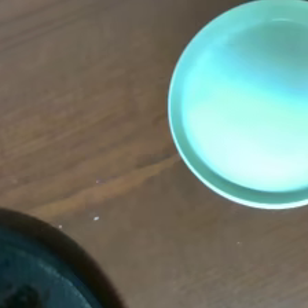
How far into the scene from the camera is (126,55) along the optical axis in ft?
1.50

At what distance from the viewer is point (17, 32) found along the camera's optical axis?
1.659ft

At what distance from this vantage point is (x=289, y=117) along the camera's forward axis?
37.9 centimetres

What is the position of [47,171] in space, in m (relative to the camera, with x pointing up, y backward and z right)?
(-0.016, -0.454, -0.096)

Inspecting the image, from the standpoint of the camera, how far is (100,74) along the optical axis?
461 millimetres

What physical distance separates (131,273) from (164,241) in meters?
0.04

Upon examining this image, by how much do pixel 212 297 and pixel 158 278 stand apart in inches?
1.96

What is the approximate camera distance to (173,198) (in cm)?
40.6

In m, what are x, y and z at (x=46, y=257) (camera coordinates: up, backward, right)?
(-0.092, -0.422, -0.091)

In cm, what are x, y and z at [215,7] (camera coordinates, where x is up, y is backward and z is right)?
(14.5, -44.0, 6.1)

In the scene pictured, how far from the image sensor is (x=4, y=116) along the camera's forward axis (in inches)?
19.07

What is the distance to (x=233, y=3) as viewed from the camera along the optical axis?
1.425 ft

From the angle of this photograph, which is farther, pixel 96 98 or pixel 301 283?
pixel 96 98

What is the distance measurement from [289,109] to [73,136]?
0.680 ft

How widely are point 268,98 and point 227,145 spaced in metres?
0.06

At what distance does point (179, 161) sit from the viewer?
0.41 meters

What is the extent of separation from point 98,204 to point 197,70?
0.15 m

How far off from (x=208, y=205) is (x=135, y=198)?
68 millimetres

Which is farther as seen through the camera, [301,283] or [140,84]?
[140,84]

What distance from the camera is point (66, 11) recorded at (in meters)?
0.49
